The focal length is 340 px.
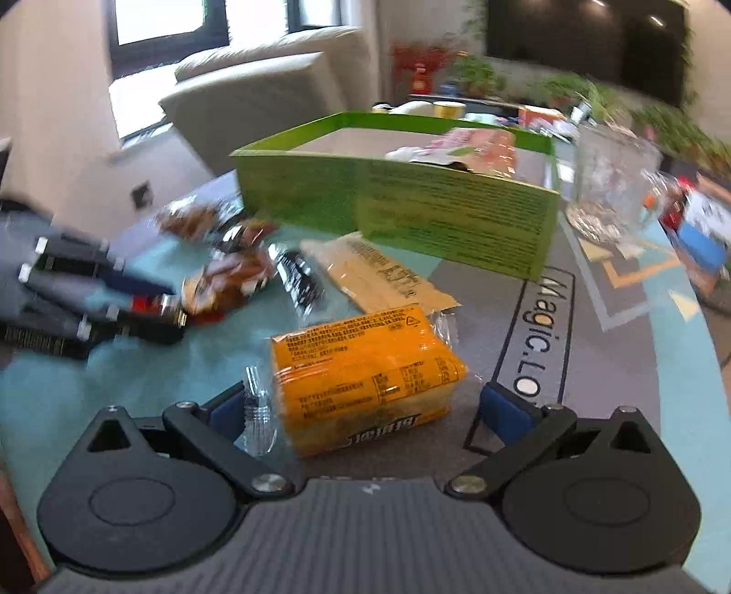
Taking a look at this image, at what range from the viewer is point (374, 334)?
12.3 centimetres

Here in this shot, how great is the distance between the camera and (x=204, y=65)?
2.106 ft

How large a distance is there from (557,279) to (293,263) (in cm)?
18.6

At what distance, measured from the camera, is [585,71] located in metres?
1.56

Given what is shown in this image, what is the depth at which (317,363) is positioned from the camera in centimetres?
11.2

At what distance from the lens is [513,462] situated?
0.202ft

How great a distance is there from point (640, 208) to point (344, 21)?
2.47 metres

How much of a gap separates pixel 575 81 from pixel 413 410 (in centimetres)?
255.5

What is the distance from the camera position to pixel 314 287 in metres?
0.20

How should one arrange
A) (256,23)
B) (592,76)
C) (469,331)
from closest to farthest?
(469,331) → (256,23) → (592,76)

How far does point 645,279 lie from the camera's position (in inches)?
8.44

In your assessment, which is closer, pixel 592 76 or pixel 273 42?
pixel 273 42

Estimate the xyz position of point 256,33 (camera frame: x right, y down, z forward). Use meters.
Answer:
(-0.608, -1.457, 1.317)

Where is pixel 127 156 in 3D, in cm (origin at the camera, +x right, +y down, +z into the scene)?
(-87.3, -53.2, 90.4)

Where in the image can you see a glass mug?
(612,178)

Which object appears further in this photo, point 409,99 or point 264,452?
point 409,99

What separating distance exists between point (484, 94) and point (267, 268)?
2450 mm

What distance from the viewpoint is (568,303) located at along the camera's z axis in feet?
0.65

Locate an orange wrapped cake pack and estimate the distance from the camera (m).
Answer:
(361, 379), 0.109 m
